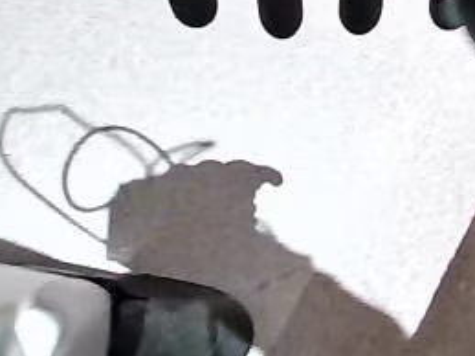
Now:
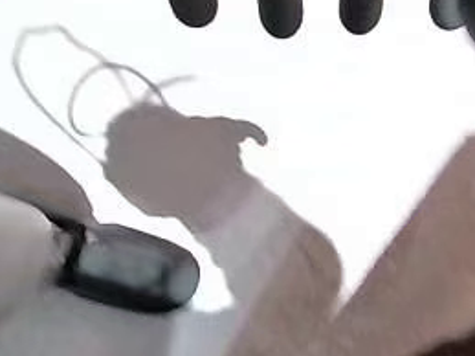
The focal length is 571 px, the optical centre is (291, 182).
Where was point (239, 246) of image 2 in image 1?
[284, 291]
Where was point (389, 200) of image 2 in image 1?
[444, 216]
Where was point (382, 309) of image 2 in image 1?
[456, 338]
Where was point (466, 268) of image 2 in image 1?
out of view
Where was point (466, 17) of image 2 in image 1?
on the gripper
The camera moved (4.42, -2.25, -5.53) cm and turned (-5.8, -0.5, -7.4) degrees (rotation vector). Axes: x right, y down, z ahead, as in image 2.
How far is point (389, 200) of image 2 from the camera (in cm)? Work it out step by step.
Same point in image 1: (444, 216)
Lens distortion: small
Corrected for the turn = (444, 216) rotated by (5.8, 0.5, 7.4) degrees = (447, 178)
Shift in x = 447 - 389 = 58 px
Pixels from centre = 447 - 291 = 156 px
Depth = (focal length * move right - pixels from centre * move ahead) / shift = (571 * 4.42 - 156 * (-5.53)) / 58 = (2523.82 - (-862.68)) / 58 = 3386.5 / 58 = 58.4 cm
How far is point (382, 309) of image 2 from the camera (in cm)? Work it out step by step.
Same point in image 1: (456, 338)
Lens distortion: small
Corrected for the turn = (456, 338) rotated by (5.8, 0.5, 7.4) degrees = (440, 297)
Shift in x = 440 - 382 = 58 px
Pixels from centre = 440 - 291 = 149 px
Depth = (focal length * move right - pixels from centre * move ahead) / shift = (571 * 4.42 - 149 * (-5.53)) / 58 = (2523.82 - (-823.97)) / 58 = 3347.79 / 58 = 57.7 cm
